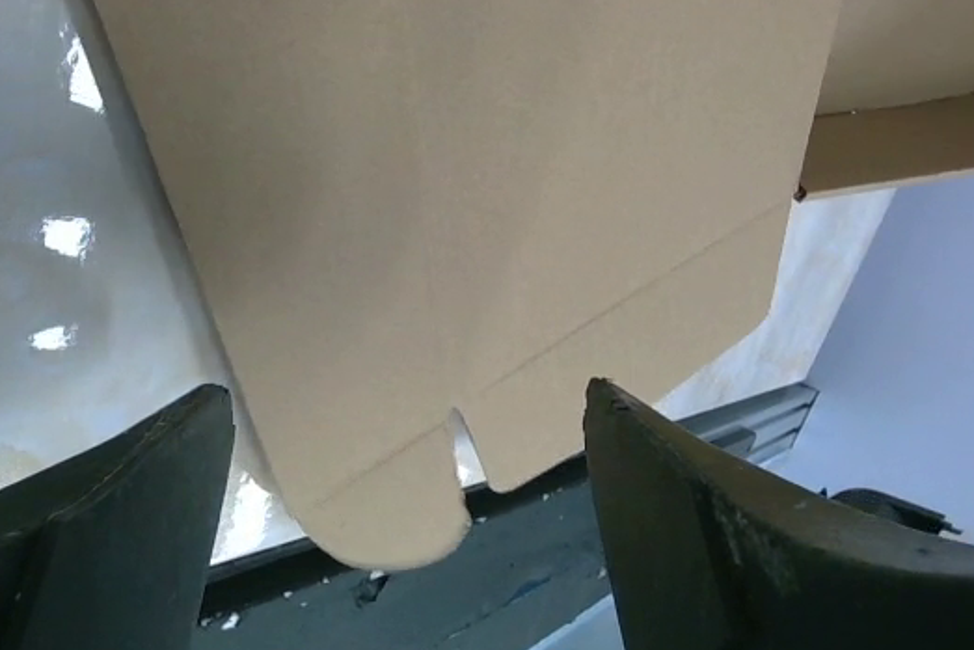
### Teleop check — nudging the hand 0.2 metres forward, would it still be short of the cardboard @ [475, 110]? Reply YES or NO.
NO.

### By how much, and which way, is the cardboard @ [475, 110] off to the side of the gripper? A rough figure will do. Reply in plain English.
Measured sideways from the fingers, the position of the cardboard @ [475, 110] is 0.02 metres to the right.

